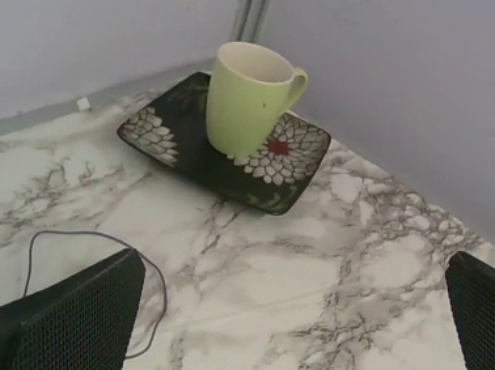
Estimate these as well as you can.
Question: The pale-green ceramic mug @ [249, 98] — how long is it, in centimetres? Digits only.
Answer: 12.4

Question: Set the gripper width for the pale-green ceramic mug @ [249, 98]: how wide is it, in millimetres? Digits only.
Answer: 80

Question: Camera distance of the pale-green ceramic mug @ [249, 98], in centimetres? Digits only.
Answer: 51.0

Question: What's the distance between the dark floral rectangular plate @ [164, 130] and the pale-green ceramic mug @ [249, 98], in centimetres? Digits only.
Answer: 11.3

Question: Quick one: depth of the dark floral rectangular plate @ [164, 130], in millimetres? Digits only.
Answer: 560

